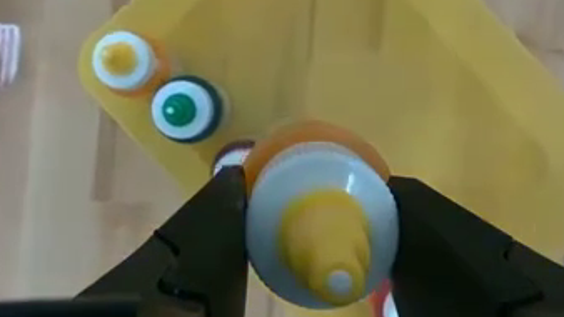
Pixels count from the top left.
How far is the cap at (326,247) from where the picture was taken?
8.3 cm.
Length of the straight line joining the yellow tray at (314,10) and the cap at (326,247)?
28.0 cm.
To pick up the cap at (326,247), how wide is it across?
1.4 cm.
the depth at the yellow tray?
35.0 cm.
